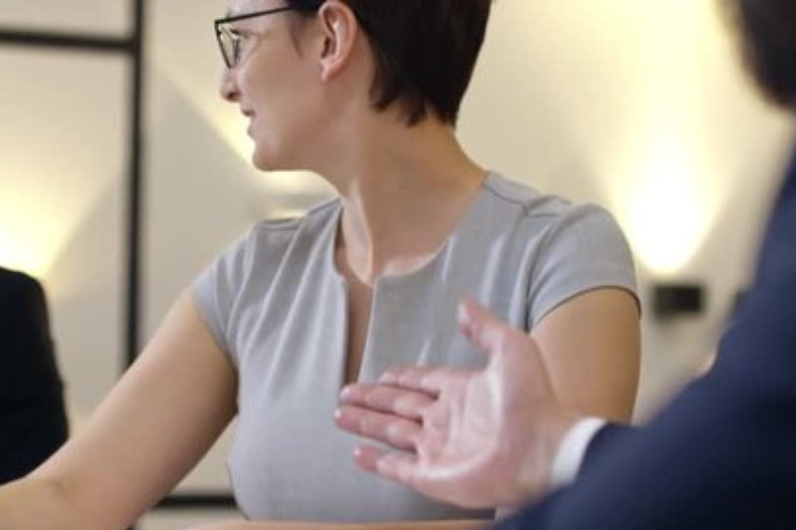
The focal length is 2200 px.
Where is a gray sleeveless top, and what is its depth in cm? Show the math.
Pixel: (406, 324)
Endpoints: (229, 454), (592, 205)
Size in the image = sqrt((592 - 229)^2 + (454 - 205)^2) = 440 px
Physical size ≈ 42.7 cm
Depth = focal length * physical size / size in the image = 2200 * 42.7 / 440 = 213.5 cm
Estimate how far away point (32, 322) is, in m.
3.033
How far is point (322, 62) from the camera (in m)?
2.204
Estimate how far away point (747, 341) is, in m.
1.200
